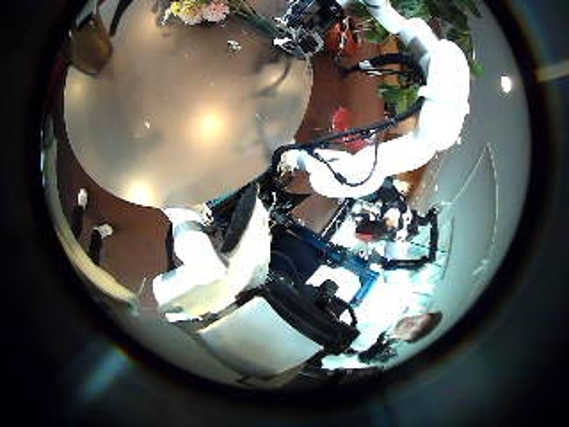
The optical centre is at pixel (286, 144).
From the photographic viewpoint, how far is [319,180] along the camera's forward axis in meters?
0.387

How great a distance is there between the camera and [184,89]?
254mm

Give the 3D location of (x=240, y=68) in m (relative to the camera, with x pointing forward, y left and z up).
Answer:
(0.339, 0.130, 0.216)

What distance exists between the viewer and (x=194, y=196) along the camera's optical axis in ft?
1.010

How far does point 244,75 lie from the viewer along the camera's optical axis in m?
0.351

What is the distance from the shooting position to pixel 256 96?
39.2cm

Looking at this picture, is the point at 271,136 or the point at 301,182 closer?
the point at 271,136

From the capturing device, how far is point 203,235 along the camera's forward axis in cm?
24.7

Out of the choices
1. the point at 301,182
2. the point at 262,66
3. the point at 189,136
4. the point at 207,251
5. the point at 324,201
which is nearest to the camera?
the point at 207,251

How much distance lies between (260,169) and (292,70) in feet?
1.253

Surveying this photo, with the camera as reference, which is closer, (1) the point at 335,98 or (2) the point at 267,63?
(2) the point at 267,63

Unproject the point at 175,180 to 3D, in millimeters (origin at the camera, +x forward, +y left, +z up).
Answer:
(269, 280, -90)

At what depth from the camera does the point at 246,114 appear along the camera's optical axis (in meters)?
0.379

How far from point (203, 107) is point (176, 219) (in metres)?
0.303

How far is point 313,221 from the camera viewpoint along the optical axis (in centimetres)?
243.4

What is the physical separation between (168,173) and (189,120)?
5.62 inches

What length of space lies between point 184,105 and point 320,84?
6.111ft

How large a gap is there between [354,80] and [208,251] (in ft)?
10.923

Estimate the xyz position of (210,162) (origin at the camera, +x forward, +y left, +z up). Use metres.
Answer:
(0.330, 0.204, -0.049)

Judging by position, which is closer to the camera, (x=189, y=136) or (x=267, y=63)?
(x=189, y=136)

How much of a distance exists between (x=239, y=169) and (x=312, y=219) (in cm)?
247.9

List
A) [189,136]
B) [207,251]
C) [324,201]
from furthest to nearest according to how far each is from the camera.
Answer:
1. [324,201]
2. [189,136]
3. [207,251]

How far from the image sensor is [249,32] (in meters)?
0.326
